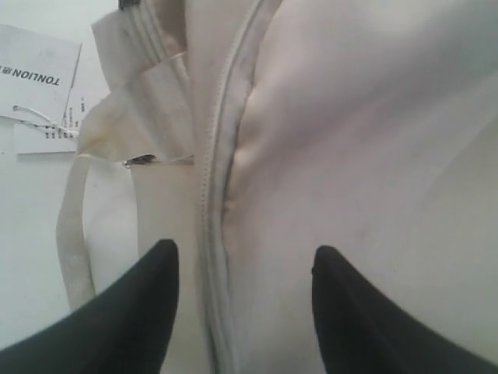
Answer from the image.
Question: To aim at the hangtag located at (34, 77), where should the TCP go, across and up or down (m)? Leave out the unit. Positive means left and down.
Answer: 0.155, -0.036

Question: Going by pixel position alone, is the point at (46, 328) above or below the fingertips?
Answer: below

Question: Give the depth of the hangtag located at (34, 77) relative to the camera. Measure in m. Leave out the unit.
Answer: 0.286

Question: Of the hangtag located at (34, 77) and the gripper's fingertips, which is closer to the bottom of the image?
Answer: the gripper's fingertips

